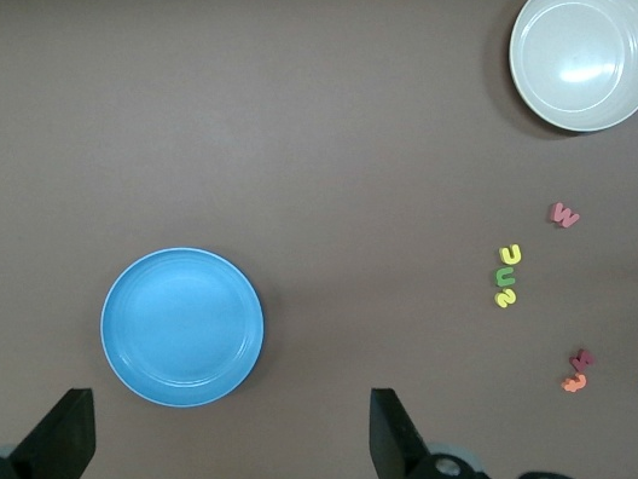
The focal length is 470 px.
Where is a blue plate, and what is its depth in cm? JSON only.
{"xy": [183, 312], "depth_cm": 59.1}
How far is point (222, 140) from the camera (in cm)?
58.8
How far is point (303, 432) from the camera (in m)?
0.612
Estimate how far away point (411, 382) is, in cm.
61.5
